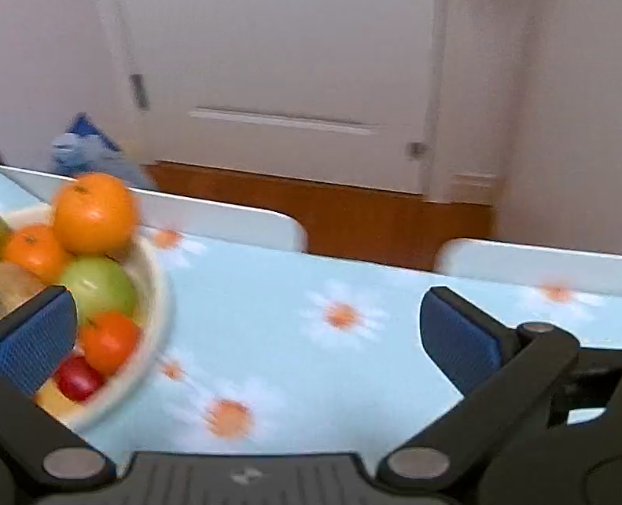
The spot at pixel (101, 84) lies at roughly 138.7 cm from the camera.
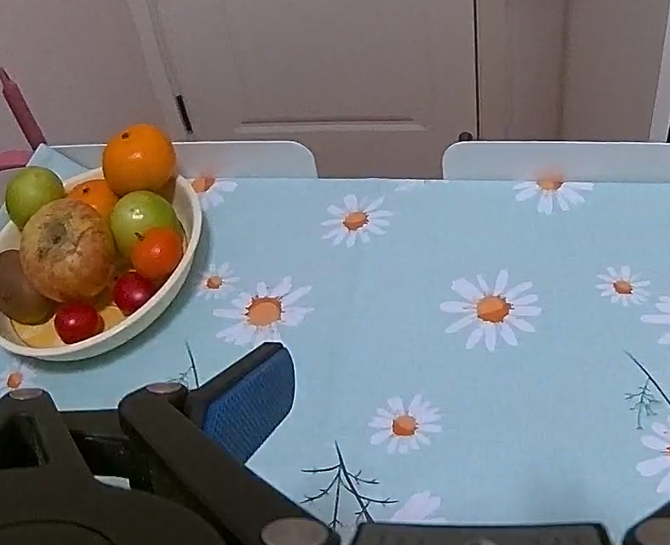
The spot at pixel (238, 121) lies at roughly 158.7 cm from the camera.
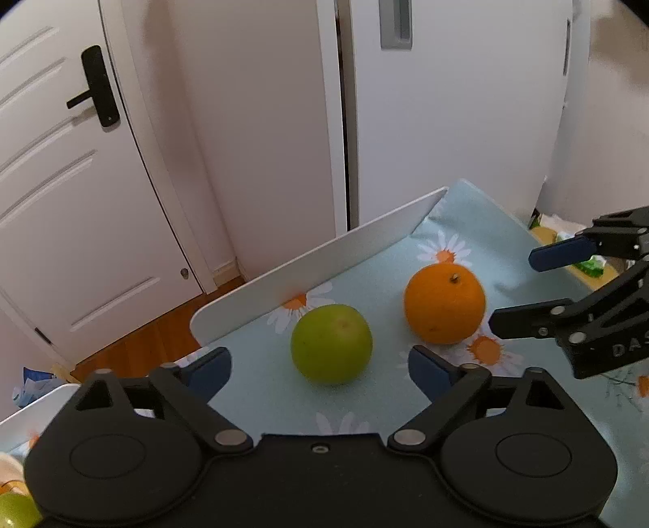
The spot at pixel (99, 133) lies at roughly 64.7 cm from the camera.
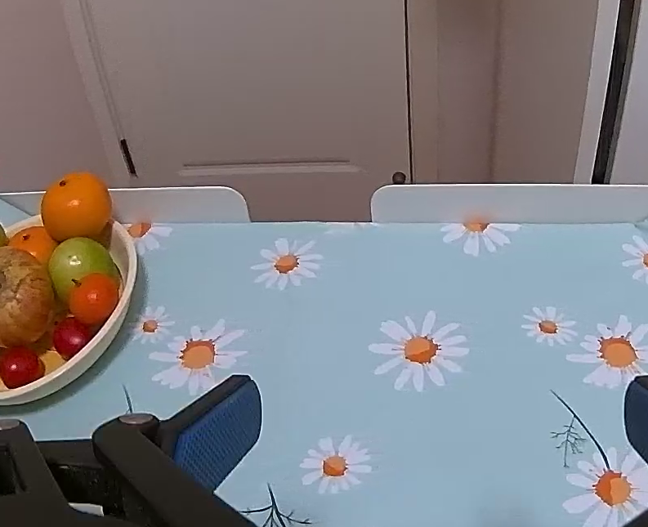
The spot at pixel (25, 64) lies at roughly 118.9 cm from the camera.
